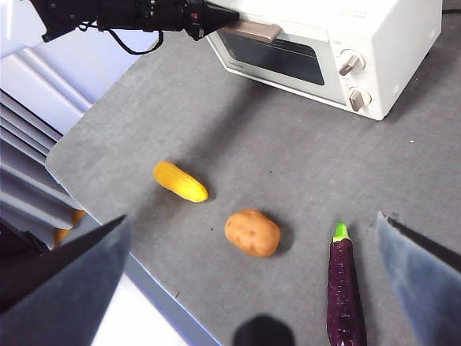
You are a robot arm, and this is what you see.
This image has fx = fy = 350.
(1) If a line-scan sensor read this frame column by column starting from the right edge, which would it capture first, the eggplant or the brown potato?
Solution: the eggplant
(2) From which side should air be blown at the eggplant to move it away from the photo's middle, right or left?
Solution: left
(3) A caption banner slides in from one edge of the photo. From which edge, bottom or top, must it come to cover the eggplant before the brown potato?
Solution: bottom
